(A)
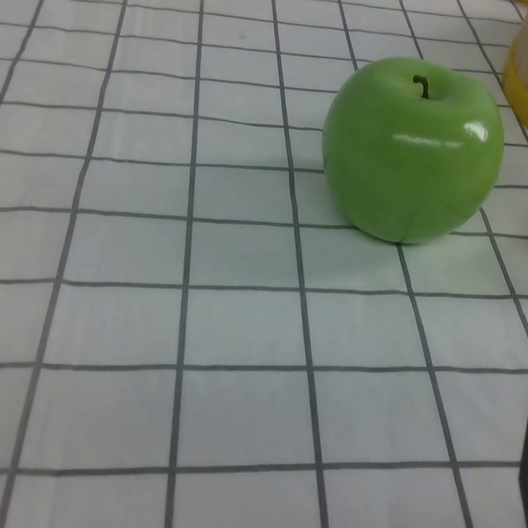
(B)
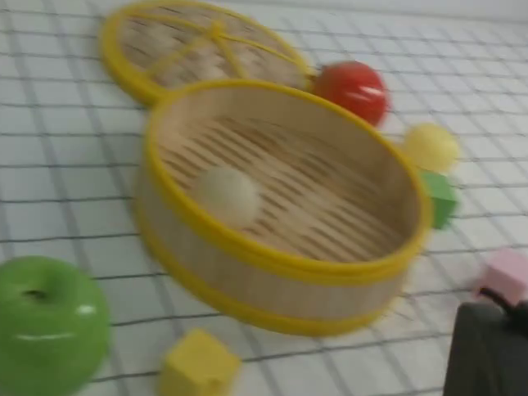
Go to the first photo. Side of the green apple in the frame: right.
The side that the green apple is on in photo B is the left.
